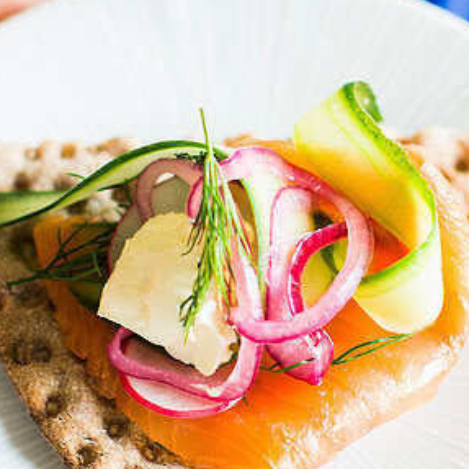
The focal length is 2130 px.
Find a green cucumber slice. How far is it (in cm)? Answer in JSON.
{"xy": [383, 200], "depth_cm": 46.5}
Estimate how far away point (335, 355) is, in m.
0.467
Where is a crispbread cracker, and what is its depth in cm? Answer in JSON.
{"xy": [90, 397], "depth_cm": 47.5}
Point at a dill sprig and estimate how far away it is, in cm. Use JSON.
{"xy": [213, 236], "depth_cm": 44.3}
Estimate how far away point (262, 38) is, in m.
0.507
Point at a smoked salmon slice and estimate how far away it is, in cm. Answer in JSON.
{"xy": [290, 402], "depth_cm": 46.2}
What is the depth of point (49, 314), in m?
0.486
